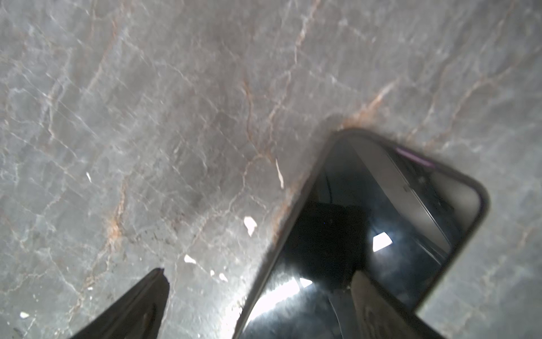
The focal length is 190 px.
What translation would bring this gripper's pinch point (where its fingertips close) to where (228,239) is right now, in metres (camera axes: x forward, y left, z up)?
(0.021, 0.021, 0.011)

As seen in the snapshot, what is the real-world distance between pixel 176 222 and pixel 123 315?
5.7 centimetres

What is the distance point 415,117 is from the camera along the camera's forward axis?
0.302 ft

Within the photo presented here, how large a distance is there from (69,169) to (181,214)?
3.27 inches

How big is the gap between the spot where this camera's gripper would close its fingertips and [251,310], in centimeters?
4.1

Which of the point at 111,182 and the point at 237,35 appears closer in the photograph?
the point at 237,35

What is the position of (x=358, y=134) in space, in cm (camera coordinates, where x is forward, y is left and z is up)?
(9.7, -5.0, 1.7)

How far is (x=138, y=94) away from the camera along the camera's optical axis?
0.11m

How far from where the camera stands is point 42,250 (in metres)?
0.14

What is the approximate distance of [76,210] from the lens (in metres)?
0.13

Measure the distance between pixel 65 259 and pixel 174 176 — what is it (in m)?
0.11

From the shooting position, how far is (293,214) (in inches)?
4.25

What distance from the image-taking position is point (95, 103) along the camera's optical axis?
0.388ft

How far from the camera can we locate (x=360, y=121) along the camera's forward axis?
9.7cm

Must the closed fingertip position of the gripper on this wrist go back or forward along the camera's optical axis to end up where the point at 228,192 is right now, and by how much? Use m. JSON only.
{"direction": "forward", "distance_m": 0.017}

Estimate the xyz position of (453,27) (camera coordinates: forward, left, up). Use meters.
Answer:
(0.086, -0.087, 0.060)

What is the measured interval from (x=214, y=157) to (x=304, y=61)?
68 mm

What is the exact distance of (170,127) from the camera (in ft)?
0.37

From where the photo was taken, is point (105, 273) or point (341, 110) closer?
point (341, 110)

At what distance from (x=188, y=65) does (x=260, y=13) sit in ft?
0.15

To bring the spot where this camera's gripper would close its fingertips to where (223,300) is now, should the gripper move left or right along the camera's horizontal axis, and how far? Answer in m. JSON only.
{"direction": "left", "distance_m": 0.025}

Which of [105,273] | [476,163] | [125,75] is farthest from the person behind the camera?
[105,273]

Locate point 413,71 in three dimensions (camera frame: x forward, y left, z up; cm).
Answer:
(9.0, -7.3, 4.4)

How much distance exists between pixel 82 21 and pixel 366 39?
161 mm

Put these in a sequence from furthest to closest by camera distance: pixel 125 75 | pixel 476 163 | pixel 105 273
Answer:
pixel 105 273 → pixel 125 75 → pixel 476 163

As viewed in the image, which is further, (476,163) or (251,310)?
(251,310)

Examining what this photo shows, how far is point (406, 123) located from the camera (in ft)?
0.30
